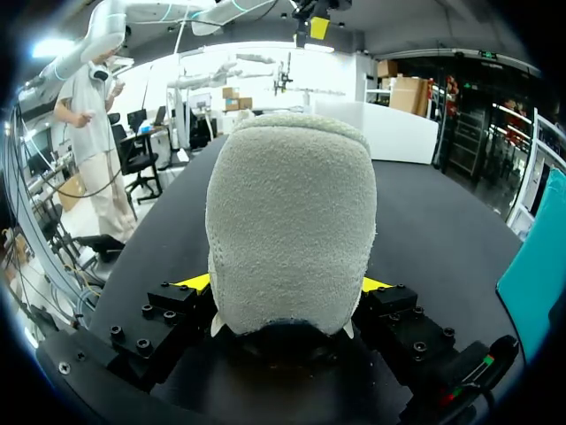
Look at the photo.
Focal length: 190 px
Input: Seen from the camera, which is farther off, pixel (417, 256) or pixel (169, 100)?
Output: pixel (169, 100)
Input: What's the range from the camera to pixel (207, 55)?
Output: around 130 cm
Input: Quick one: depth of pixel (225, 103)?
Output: around 353 cm
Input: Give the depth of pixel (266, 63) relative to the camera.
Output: around 127 cm
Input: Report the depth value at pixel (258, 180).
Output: around 6 cm
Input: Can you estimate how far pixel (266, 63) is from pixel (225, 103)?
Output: around 275 cm
